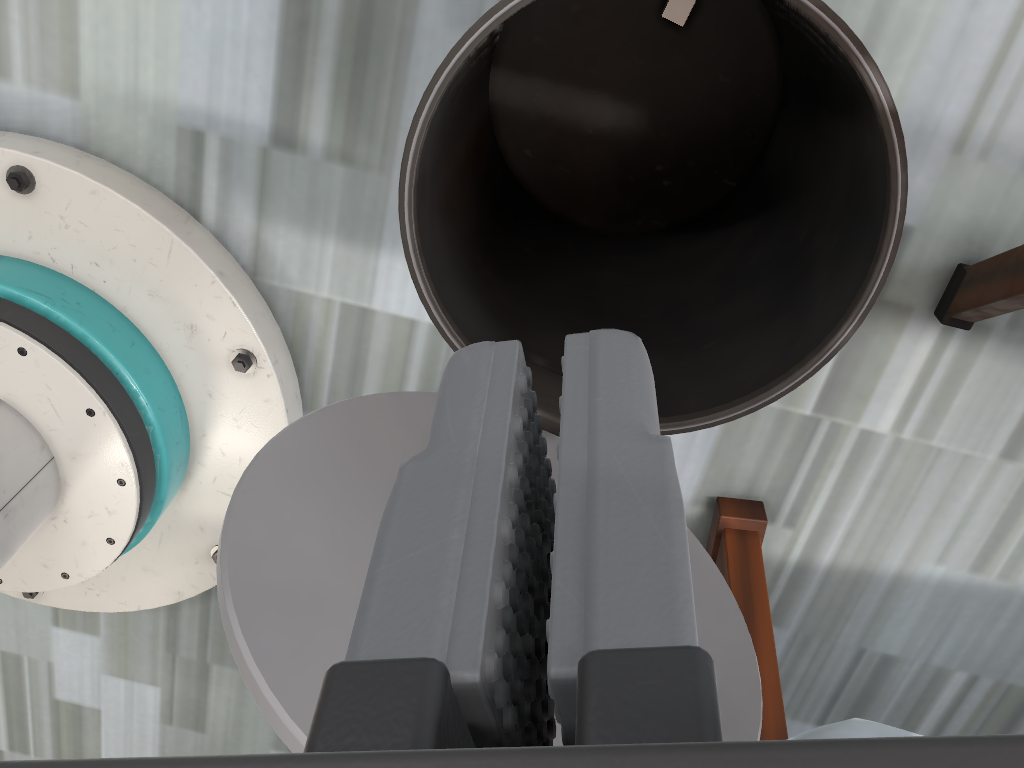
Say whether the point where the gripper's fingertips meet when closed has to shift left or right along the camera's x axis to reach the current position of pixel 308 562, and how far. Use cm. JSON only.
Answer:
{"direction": "left", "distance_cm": 8.8}

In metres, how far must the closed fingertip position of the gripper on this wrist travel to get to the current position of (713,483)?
0.82

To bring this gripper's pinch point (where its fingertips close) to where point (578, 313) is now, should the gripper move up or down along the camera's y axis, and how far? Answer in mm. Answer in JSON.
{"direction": "up", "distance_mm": 57}

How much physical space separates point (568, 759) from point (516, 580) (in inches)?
1.44

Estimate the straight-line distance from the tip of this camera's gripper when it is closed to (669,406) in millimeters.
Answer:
394

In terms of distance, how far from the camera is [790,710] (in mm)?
1064

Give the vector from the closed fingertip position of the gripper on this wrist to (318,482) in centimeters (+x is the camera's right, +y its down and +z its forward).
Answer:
(-9.2, 3.5, 26.3)

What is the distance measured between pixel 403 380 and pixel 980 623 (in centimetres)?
67.4

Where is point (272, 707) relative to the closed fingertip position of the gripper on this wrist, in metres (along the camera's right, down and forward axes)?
(-0.089, 0.102, 0.175)

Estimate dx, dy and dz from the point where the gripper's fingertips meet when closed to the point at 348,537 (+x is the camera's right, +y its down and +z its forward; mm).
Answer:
(-76, 56, 245)

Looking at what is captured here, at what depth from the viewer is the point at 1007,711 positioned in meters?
1.03

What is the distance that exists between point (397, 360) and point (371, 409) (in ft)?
1.47

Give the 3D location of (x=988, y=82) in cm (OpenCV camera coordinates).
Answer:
(38.0, -24.0, 71.8)

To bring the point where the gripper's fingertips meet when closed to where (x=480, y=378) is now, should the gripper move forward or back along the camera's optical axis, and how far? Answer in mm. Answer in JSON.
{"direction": "back", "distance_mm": 18}

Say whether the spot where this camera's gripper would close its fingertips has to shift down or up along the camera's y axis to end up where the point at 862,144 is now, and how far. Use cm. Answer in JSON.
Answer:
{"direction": "up", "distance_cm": 13.4}

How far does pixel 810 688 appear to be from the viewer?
104.5 cm

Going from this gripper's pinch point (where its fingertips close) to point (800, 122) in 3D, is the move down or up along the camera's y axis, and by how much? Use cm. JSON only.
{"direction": "up", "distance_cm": 19.4}

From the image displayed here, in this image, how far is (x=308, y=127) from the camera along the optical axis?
0.79 meters

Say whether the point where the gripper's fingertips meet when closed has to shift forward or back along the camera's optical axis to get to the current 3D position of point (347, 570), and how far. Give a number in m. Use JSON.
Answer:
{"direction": "forward", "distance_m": 0.231}

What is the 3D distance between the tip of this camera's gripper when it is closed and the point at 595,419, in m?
0.03
